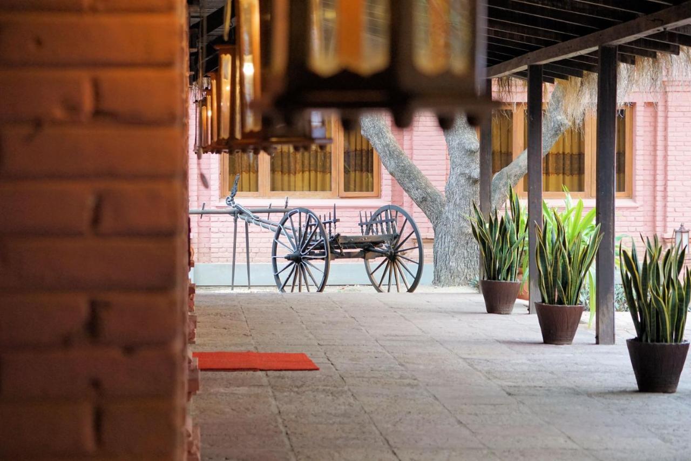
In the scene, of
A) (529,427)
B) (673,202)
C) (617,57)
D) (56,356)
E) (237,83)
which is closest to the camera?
(56,356)

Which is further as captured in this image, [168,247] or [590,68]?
[590,68]

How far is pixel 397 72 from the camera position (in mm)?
2096

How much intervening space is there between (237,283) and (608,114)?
12960mm

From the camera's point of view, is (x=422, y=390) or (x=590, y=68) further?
(x=590, y=68)

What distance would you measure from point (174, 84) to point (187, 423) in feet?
2.10

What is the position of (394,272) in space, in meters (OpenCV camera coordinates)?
(0.55, 0.47, 20.64)

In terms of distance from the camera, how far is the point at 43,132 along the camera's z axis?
1.90 metres

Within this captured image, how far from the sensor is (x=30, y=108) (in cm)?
189

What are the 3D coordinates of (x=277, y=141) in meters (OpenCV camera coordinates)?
(-0.16, -0.20, 4.20)

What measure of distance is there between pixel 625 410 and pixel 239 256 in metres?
16.5

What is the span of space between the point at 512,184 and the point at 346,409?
1529 centimetres

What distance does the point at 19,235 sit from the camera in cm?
188

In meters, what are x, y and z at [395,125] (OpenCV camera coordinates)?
(0.06, -0.12, 2.04)

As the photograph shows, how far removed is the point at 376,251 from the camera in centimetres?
2062

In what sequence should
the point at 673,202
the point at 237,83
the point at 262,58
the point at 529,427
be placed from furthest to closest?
the point at 673,202
the point at 529,427
the point at 237,83
the point at 262,58

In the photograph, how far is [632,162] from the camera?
25750 mm

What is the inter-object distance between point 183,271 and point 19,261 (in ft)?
0.82

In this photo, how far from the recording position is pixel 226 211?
70.3 feet

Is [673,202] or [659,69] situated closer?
[659,69]

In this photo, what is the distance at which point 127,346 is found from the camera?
75.0 inches

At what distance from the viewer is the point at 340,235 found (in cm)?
2017

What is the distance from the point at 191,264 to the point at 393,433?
9.33 feet
